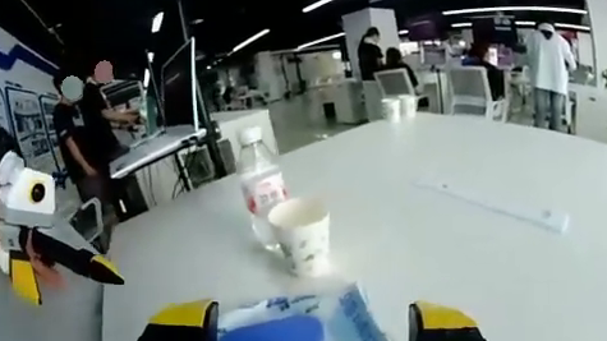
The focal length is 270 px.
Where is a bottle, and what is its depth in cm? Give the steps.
Location: (262, 179)
Opposite edges: (242, 193), (283, 182)
Apparent span = sqrt((283 - 242)^2 + (193 - 182)^2) = 42 px
True span: about 5.5 cm
Depth = focal length * true span / apparent span = 270 * 5.5 / 42 = 35.4 cm
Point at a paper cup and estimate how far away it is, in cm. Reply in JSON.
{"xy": [311, 234], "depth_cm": 28.2}
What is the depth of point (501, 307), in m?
0.202
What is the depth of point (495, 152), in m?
0.548
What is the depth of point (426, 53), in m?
3.100
